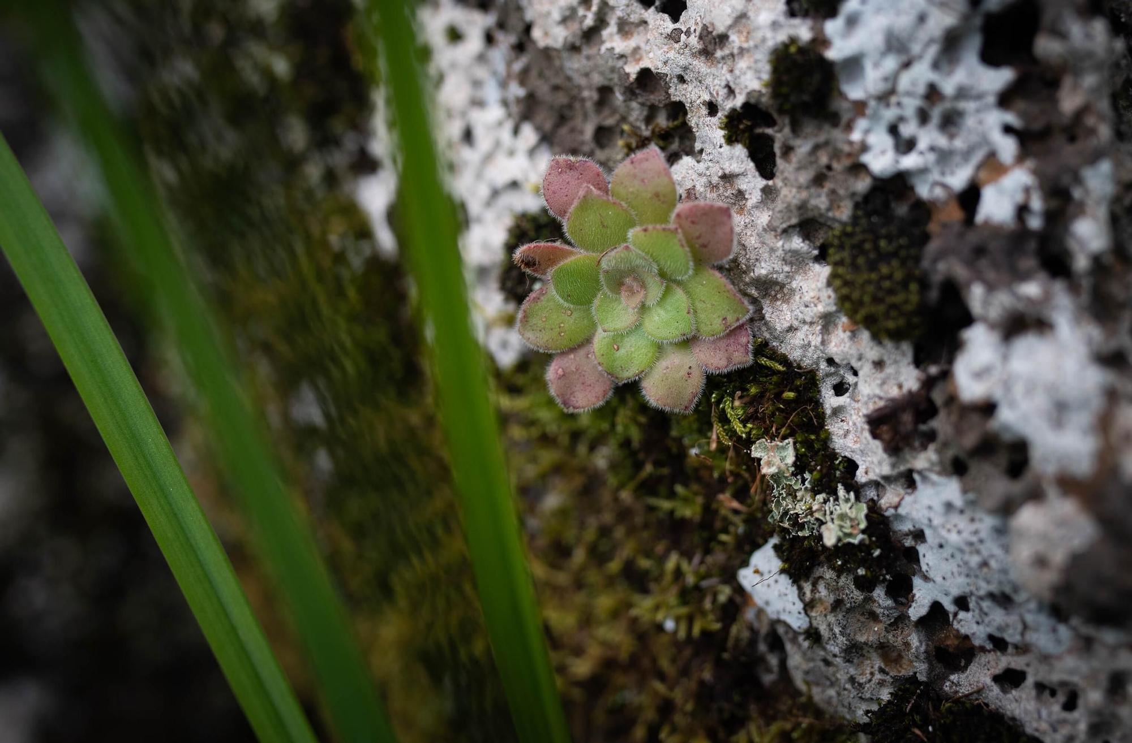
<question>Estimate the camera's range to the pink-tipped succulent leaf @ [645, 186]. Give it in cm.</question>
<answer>16.8</answer>
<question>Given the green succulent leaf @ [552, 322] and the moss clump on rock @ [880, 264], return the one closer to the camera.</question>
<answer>moss clump on rock</answer>
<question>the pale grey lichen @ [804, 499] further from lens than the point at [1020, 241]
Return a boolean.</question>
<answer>true</answer>
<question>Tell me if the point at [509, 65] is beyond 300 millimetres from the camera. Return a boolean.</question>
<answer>false</answer>
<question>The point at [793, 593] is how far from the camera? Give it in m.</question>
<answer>0.175</answer>
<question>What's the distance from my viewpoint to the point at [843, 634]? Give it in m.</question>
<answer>0.169</answer>
